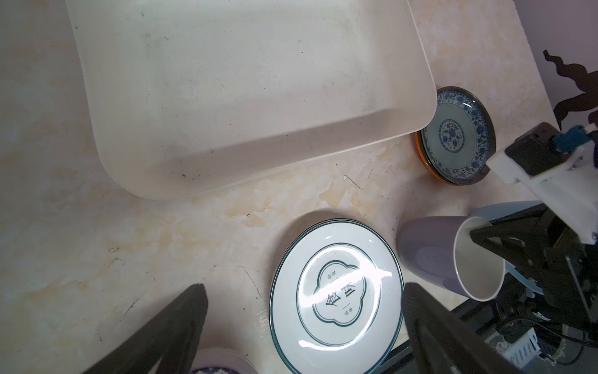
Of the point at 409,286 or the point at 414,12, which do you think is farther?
the point at 414,12

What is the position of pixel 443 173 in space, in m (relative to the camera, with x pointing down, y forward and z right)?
(-0.009, 0.320, 0.219)

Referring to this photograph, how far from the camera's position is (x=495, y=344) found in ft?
1.09

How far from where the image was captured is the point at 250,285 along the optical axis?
0.26 meters

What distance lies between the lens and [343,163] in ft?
1.01

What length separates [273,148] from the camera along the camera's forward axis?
0.916 feet

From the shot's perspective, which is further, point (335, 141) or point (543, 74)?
point (543, 74)

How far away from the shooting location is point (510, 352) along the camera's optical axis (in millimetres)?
332

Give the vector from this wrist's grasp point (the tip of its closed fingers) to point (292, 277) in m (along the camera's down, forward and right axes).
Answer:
(0.060, 0.163, -0.009)

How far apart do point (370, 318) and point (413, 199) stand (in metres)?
0.17

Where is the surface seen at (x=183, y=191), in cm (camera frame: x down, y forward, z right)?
(1.2, 24.5, -13.7)

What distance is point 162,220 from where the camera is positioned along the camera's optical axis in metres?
0.24

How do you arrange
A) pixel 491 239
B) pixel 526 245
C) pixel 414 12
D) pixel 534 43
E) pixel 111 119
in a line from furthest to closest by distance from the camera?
pixel 534 43, pixel 414 12, pixel 491 239, pixel 526 245, pixel 111 119

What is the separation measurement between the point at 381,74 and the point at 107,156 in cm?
36.2

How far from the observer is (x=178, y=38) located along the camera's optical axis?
0.26m

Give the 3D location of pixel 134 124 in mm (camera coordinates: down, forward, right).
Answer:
(-60, 242, -192)

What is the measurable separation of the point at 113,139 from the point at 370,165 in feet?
0.99

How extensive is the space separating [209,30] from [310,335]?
38.9cm

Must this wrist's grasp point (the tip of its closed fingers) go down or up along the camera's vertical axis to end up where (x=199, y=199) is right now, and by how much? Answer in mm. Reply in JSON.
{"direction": "up", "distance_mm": 29}

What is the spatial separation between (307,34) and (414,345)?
35.4 centimetres

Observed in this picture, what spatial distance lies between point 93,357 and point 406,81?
481mm

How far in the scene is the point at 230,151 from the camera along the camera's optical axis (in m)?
0.26

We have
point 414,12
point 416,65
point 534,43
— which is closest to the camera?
point 416,65

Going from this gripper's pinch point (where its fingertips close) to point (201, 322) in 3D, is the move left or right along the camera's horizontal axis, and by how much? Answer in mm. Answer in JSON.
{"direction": "left", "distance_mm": 44}

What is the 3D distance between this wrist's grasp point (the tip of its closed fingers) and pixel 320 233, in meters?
0.18

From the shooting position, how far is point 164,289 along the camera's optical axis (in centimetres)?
23.2

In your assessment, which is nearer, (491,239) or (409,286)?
(409,286)
